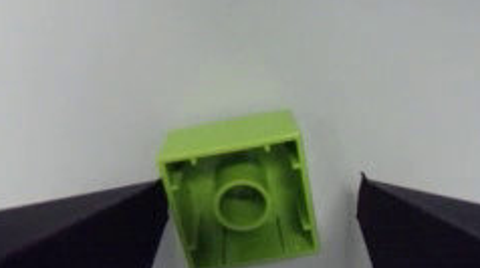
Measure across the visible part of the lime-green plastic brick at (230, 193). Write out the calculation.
Real span ≈ 3.1 cm
Opposite edges: (169, 204), (306, 180)
Apparent span = √((306 - 169)² + (204 - 180)²) = 139 px
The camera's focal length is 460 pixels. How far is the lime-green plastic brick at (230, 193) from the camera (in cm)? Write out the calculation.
Distance = focal length × real span / apparent span = 460 × 3.1 / 139 = 10.3 cm
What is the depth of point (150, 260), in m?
0.099
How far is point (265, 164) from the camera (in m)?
0.104
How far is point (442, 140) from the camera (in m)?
0.122
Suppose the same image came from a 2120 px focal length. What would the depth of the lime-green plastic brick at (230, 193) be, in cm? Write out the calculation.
Distance = focal length × real span / apparent span = 2120 × 3.1 / 139 = 47.3 cm
